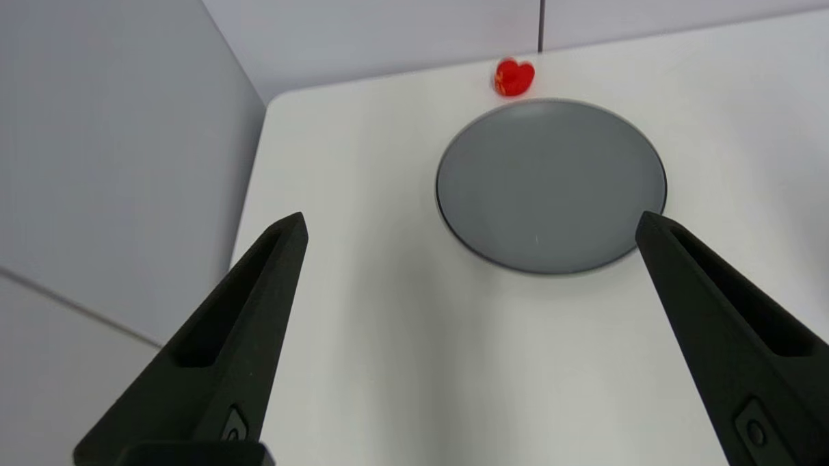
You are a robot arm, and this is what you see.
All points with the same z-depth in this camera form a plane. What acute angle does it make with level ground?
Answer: Approx. 35 degrees.
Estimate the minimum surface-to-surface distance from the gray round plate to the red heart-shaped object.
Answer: Approx. 33 mm.
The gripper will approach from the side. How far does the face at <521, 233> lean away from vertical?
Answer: Approx. 89 degrees.
